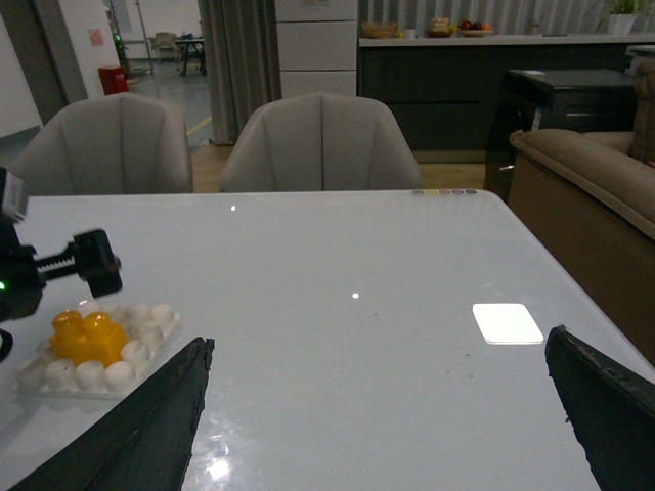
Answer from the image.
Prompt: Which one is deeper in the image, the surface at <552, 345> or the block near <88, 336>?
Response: The block near <88, 336>

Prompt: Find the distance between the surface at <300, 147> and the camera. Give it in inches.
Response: 38.8 inches

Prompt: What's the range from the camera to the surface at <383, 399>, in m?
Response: 0.409 metres

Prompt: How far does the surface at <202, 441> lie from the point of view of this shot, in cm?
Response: 36.9 centimetres

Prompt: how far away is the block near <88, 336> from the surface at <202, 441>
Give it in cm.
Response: 16.1 centimetres

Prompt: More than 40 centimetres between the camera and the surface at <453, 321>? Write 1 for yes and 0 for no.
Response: 1

